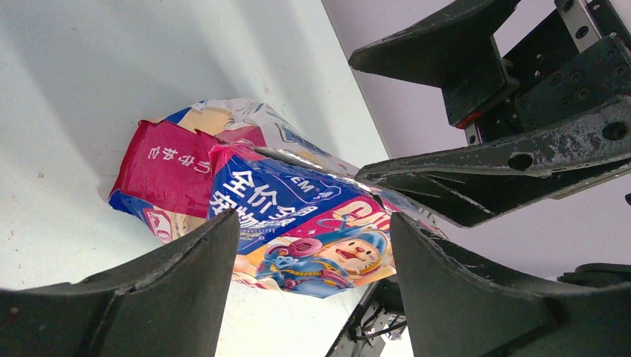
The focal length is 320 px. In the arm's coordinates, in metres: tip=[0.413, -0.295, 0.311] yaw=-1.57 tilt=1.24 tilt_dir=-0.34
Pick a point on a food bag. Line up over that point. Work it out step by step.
Food bag: pixel (314, 251)
Spot straight below the gripper: (128, 237)
Error right in the image ≈ 0.124 m
Error up in the image ≈ -0.016 m
Image right, in the arm's axes = (cos(yaw), sin(yaw)) = (cos(-1.57), sin(-1.57)) = (0.001, -1.000)
Image up, in the arm's axes = (-sin(yaw), cos(yaw)) = (1.000, 0.001)
Move = error right × image right + error up × image up = 0.124 × (0.001, -1.000) + (-0.016) × (1.000, 0.001) = (-0.016, -0.124) m
Goal = tip + move = (0.413, -0.295) + (-0.016, -0.124) = (0.397, -0.419) m
Length of the move = √((-0.016)² + (-0.124)²) = 0.125 m
Lined up already (within 0.02 m)? 0.125 ≥ 0.02, so no
